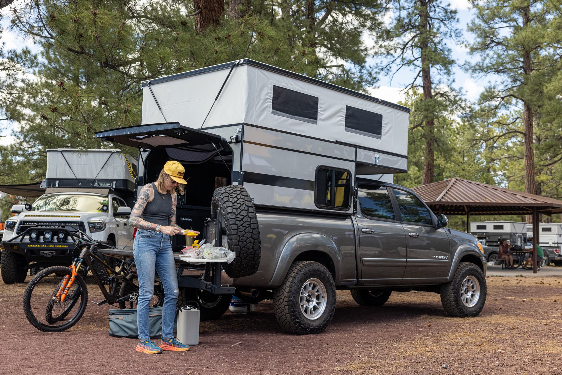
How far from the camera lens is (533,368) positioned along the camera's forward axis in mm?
5043

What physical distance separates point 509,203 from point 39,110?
15.1 metres

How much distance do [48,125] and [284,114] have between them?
4.60m

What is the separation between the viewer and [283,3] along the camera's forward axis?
16.7 metres

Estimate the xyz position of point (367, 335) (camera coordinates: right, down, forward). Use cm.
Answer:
(104, 178, 675)

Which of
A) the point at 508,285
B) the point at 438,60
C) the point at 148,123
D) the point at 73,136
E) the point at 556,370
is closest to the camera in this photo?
the point at 556,370

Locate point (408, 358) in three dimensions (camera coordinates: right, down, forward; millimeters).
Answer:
(1226, 1650, 5418)

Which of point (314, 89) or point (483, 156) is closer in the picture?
point (314, 89)

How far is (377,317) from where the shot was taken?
27.9 ft

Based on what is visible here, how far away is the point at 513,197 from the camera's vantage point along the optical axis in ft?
63.9

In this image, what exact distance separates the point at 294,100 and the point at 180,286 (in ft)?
8.46

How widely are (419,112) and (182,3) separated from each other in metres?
13.4

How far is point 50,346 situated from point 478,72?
25.2 metres

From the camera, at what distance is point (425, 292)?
1339cm

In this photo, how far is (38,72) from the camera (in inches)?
717

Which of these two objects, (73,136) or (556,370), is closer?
(556,370)

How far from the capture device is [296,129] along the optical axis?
6797mm

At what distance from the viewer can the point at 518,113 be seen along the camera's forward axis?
137 feet

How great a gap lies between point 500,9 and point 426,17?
4881 millimetres

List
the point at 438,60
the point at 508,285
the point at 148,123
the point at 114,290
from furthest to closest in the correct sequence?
the point at 438,60, the point at 508,285, the point at 148,123, the point at 114,290

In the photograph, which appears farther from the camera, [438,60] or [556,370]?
[438,60]

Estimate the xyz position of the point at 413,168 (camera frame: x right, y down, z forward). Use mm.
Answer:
(9827, -1389, 41531)

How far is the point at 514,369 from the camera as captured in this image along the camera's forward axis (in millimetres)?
5020
